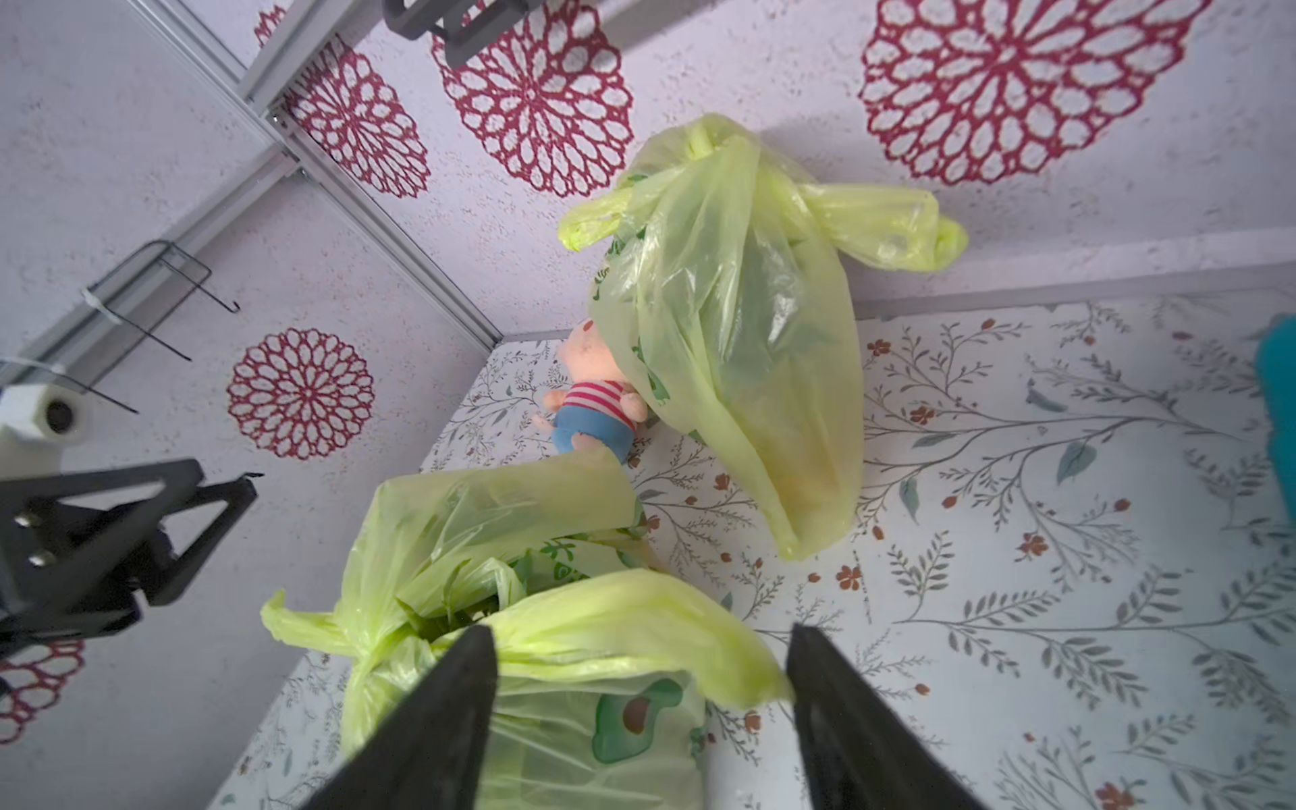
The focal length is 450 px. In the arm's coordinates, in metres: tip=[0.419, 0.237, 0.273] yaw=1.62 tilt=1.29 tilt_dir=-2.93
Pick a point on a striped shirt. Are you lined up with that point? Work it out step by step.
Striped shirt: pixel (591, 395)
Spot straight below the gripper: (873, 796)
Gap right in the image: about -0.157 m
Gap up in the image: about 0.291 m
Image right, in the arm's axes = (cos(yaw), sin(yaw)) = (cos(1.62), sin(1.62)) = (-0.049, 0.999)
Image up, in the arm's axes = (-sin(yaw), cos(yaw)) = (-0.999, -0.049)
Move = gap right * image right + gap up * image up = -0.157 * (-0.049, 0.999) + 0.291 * (-0.999, -0.049) = (-0.283, -0.171) m
Target = tip + move = (0.419, 0.237) + (-0.283, -0.171) = (0.136, 0.066) m
Length of the move = sqrt((-0.283)^2 + (-0.171)^2) = 0.331 m
Lined up (within 0.02 m)? 0.331 >= 0.02, so no
